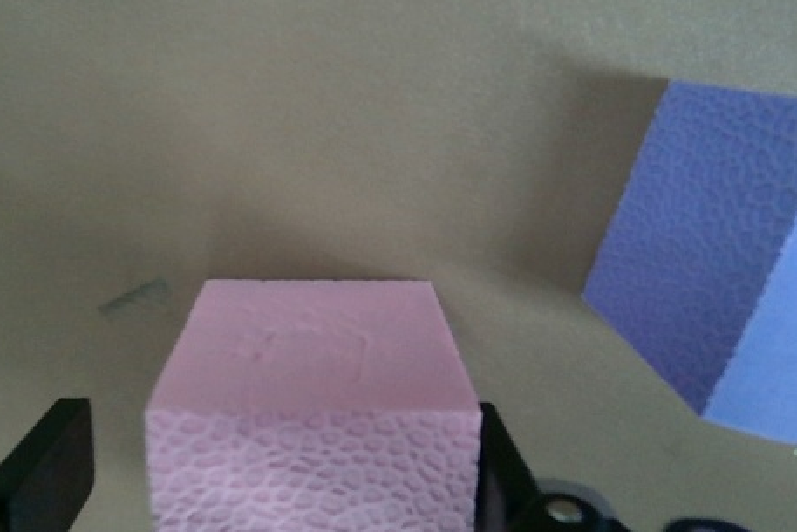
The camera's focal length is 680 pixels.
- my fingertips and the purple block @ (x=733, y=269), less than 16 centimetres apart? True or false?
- true
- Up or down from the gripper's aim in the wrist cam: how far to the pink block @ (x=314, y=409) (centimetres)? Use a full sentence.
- To bring the jaws onto the pink block @ (x=314, y=409) vertically in the wrist view, the gripper should travel 2.7 centimetres up.
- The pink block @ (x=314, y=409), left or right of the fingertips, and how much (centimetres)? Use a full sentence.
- The side-to-side move that centers the gripper on the pink block @ (x=314, y=409) is 1.0 centimetres right.
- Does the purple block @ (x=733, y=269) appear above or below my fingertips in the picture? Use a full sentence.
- In the picture, the purple block @ (x=733, y=269) is above the fingertips.
